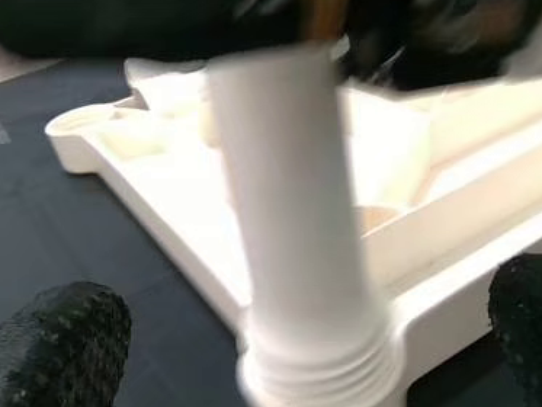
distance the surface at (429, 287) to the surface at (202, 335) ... 12.0 centimetres.
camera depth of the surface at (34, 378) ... 6.6 centimetres.
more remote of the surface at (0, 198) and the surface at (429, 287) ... The surface at (0, 198).
